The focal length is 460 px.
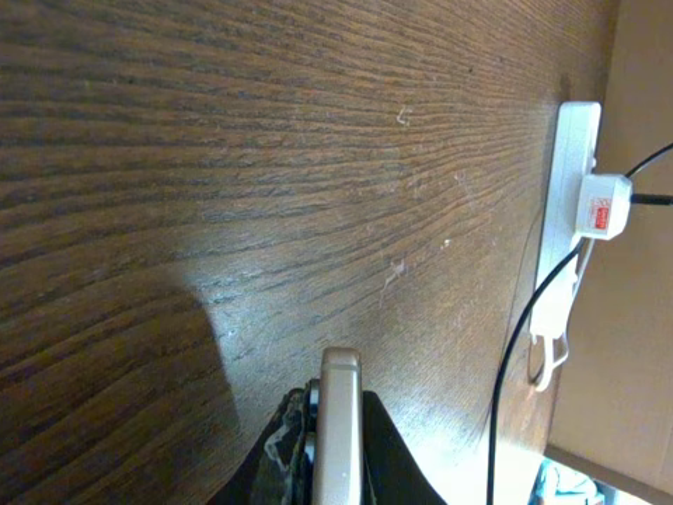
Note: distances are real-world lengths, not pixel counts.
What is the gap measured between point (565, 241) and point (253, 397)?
0.350 metres

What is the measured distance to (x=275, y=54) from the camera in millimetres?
95

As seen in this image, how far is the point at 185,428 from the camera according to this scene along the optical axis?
90mm

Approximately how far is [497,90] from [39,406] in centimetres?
22.1

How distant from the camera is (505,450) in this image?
0.423 metres

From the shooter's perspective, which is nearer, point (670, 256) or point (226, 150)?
point (226, 150)

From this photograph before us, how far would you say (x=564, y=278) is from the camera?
15.55 inches

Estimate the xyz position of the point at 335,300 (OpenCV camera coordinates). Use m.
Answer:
(0.000, 0.014, 0.130)

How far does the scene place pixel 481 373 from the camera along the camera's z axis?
28.9 cm

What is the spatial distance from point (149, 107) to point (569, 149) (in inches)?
14.53

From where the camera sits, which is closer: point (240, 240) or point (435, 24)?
point (240, 240)

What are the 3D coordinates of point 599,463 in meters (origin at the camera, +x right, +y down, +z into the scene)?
(0.477, 0.383, 0.813)

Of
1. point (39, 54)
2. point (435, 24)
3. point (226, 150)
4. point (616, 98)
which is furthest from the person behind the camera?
point (616, 98)

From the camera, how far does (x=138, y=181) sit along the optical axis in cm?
7.4

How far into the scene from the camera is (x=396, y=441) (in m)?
0.071

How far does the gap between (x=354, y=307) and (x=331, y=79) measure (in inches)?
2.58

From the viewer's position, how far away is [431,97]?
0.527 feet

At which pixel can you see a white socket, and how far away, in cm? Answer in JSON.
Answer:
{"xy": [575, 155], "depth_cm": 36.3}
